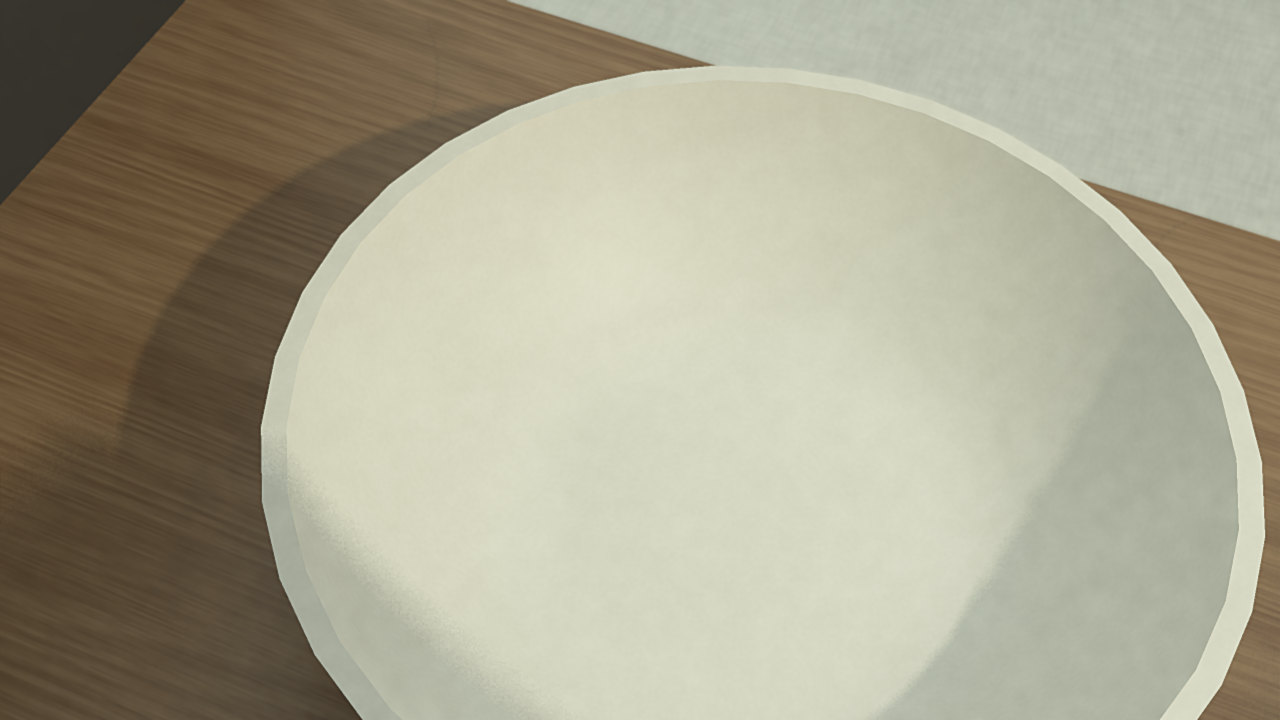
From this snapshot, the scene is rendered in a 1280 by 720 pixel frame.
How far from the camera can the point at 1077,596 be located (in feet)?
0.658

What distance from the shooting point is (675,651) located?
8.00 inches

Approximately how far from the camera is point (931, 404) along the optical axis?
0.742 ft

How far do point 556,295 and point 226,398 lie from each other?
0.051 meters

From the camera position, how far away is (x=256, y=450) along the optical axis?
0.224 metres

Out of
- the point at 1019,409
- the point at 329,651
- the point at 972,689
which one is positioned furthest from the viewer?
the point at 1019,409

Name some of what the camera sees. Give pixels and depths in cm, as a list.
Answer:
- bowl (757, 425): 22.5 cm

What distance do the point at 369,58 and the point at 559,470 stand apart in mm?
94

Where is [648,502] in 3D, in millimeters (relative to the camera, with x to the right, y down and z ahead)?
(1, 20, 216)

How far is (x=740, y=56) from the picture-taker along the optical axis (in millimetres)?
1614

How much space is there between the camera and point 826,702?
200mm

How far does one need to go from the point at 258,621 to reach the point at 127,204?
3.14 inches

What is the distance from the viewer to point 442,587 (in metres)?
0.201

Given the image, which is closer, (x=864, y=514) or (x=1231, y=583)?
(x=1231, y=583)

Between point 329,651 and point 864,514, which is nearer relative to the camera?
point 329,651

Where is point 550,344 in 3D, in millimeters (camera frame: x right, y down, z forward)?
(-13, -2, 227)

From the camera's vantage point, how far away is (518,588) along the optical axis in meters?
0.208

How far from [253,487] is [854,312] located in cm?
9.0
